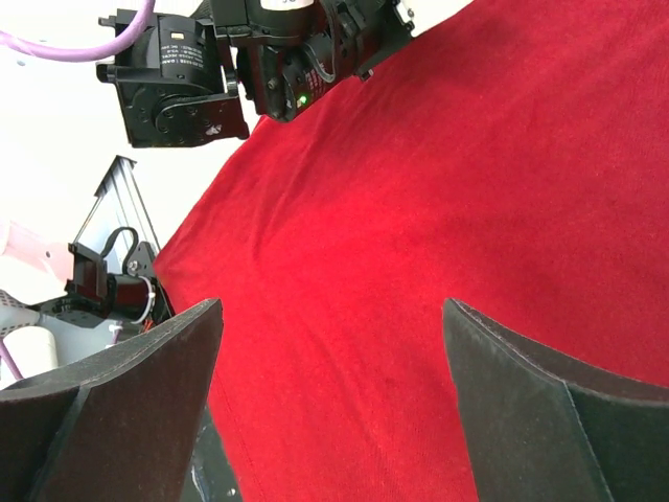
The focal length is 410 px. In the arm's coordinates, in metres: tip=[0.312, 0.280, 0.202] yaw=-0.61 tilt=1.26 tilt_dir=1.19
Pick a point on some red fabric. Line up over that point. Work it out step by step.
Red fabric: pixel (491, 175)
Spot straight below the gripper: (487, 347)
Gap right in the picture ≈ 0.020 m
Gap up in the picture ≈ 0.127 m
Picture right, in the arm's axes = (cos(yaw), sin(yaw)) = (cos(-0.61), sin(-0.61)) = (0.820, -0.573)
Picture up, in the arm's axes = (-sin(yaw), cos(yaw)) = (0.573, 0.820)
Move = gap right × picture right + gap up × picture up = 0.020 × (0.820, -0.573) + 0.127 × (0.573, 0.820) = (0.089, 0.093) m
Target = tip + move = (0.312, 0.280) + (0.089, 0.093) = (0.401, 0.373) m
Length of the move = √(0.089² + 0.093²) = 0.129 m
Lined up before the move (within 0.02 m)? 0.129 ≥ 0.02, so no
